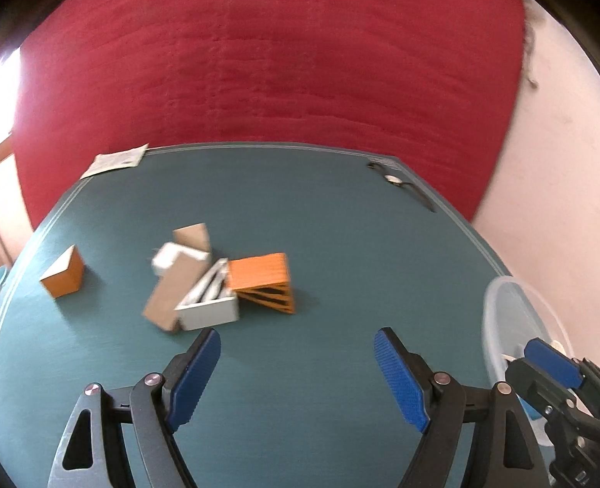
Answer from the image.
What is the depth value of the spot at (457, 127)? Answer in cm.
approx. 55.4 cm
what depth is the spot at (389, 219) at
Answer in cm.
approx. 32.7 cm
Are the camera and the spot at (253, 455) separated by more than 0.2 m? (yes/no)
no
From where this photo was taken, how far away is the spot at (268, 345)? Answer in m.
approx. 0.161 m
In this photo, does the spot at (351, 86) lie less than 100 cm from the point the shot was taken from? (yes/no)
yes
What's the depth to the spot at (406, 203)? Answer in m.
approx. 0.383 m
